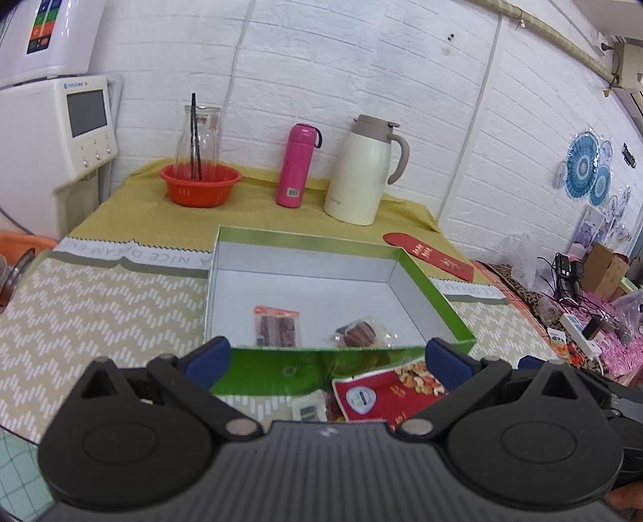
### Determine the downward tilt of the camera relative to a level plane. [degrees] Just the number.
28

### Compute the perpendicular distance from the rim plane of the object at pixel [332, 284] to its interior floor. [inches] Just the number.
2.5

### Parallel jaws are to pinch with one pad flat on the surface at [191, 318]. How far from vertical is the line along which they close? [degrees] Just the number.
0

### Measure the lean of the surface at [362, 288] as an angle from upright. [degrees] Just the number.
86

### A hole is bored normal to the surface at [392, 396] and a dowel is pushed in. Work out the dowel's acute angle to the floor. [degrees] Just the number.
68

